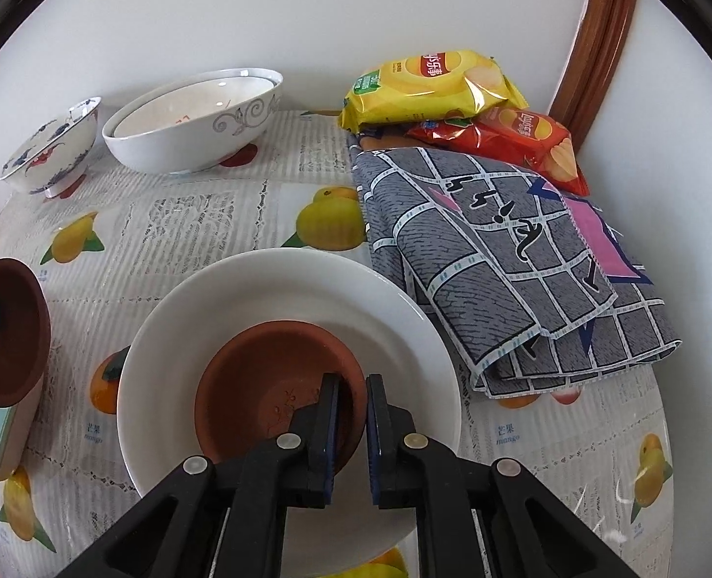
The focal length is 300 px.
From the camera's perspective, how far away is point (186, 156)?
0.687 feet

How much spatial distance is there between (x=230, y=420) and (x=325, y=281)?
7.1 cm

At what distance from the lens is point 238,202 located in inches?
8.64

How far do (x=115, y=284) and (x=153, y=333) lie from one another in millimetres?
126

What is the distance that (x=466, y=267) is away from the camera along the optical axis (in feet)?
0.42

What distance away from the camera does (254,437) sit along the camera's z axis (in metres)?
0.11

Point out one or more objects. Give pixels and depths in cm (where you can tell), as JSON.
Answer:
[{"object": "white plate", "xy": [292, 296], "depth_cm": 12.8}, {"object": "folded grey checked cloth", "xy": [507, 267]}, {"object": "red crisp bag", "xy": [517, 135], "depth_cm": 25.1}, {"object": "yellow crisp bag", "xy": [429, 88], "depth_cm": 23.7}]

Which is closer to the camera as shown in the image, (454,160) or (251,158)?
(454,160)

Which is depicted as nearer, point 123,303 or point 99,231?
point 123,303

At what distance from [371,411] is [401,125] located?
30.5cm

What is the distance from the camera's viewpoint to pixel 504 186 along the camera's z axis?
203 mm

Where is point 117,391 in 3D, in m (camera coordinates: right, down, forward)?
(-0.142, 0.059, 0.130)

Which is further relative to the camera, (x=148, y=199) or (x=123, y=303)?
(x=148, y=199)

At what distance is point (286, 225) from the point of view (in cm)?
21.5

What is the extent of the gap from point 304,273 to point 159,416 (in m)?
0.08

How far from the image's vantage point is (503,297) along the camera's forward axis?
0.382 ft

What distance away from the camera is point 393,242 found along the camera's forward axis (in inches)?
6.97

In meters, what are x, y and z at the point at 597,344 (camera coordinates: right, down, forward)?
(0.173, 0.036, 0.162)
